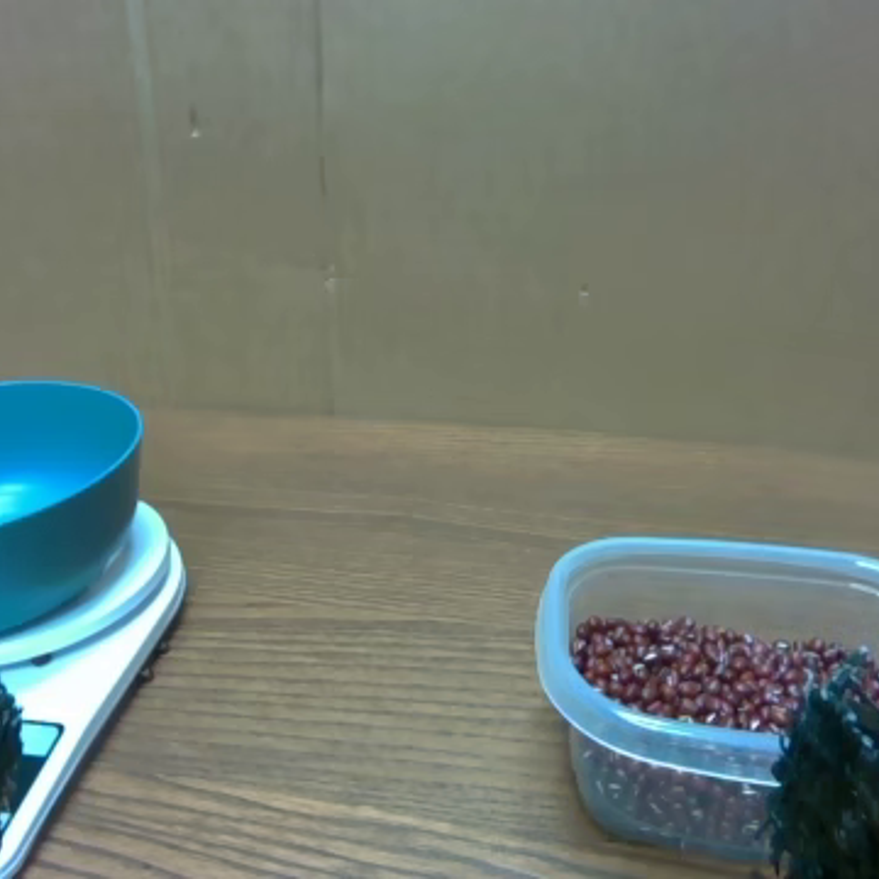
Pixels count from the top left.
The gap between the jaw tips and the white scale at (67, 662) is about 29.9 centimetres.
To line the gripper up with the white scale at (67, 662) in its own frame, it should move 15.0 centimetres left and 16.3 centimetres down.
